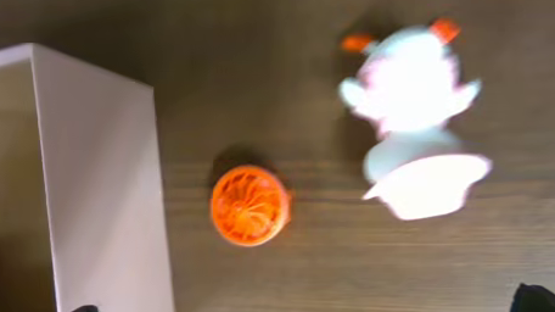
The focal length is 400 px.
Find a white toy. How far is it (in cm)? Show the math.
Pixel: (405, 93)
Endpoints: (399, 30), (432, 215)
Size in the image = sqrt((432 - 399)^2 + (215 - 30)^2) = 188 px
Actual size: about 10.3 cm
Depth = focal length * actual size / size in the image = 400 * 10.3 / 188 = 21.9 cm
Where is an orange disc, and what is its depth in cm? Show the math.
Pixel: (251, 200)
Endpoints: (221, 178), (276, 233)
Size in the image = sqrt((276 - 221)^2 + (233 - 178)^2) = 78 px
Actual size: about 5.2 cm
Depth = focal length * actual size / size in the image = 400 * 5.2 / 78 = 26.7 cm
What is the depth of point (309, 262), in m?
0.272
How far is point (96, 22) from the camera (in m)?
0.321
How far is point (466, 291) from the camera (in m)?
0.245
